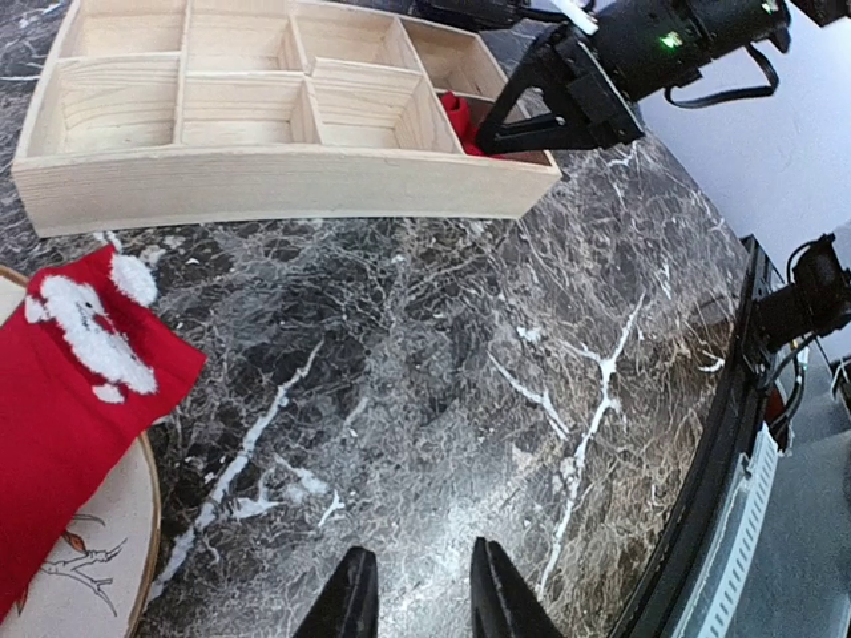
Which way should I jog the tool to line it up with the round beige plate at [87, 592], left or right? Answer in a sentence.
To bring the tool in line with the round beige plate at [87, 592], nudge it left.

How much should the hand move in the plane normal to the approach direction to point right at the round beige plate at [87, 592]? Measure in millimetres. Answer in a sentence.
The in-plane displacement from the gripper axis to the round beige plate at [87, 592] amounts to 127 mm to the left and 60 mm down.

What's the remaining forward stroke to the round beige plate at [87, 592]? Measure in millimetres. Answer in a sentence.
The forward distance from the fingertips along the gripper's pointing direction to the round beige plate at [87, 592] is 8 mm.

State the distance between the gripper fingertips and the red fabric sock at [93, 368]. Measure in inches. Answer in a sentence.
The Euclidean distance from the gripper fingertips to the red fabric sock at [93, 368] is 5.4 in.

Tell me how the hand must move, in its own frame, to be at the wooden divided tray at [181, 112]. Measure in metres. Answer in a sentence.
The fingertips will meet the wooden divided tray at [181, 112] after a gripper-frame move of 0.111 m to the left, 0.101 m up and 0.142 m forward.

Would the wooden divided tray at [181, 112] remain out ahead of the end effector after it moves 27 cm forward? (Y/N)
N

